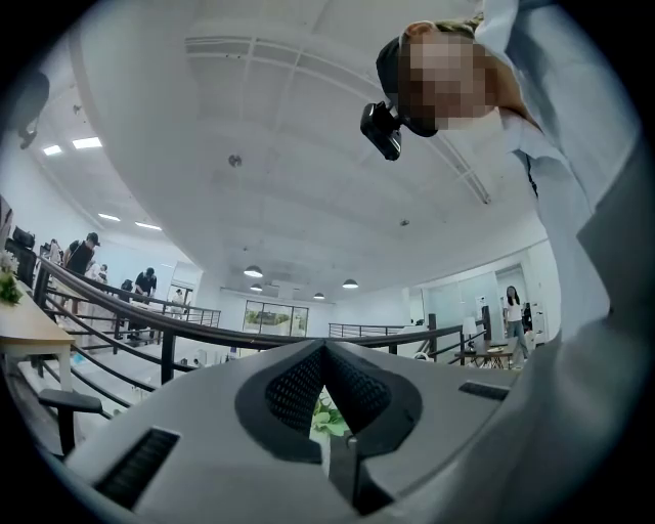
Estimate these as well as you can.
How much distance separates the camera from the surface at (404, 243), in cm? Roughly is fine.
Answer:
476
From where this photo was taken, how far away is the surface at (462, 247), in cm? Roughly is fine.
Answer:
314
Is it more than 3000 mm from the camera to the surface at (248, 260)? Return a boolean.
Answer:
true
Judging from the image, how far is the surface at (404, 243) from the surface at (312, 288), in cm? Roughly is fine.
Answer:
480
